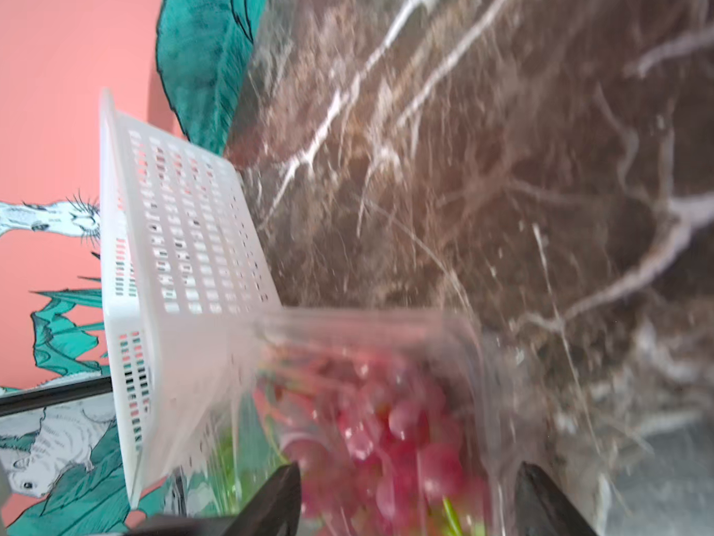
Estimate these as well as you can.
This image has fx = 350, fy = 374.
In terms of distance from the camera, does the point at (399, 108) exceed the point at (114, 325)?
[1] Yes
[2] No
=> 2
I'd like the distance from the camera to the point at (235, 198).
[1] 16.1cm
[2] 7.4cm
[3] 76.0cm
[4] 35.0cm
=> 4
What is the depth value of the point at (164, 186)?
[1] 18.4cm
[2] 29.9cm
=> 2
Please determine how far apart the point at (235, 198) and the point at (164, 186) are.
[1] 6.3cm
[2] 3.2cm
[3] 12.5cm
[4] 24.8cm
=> 1
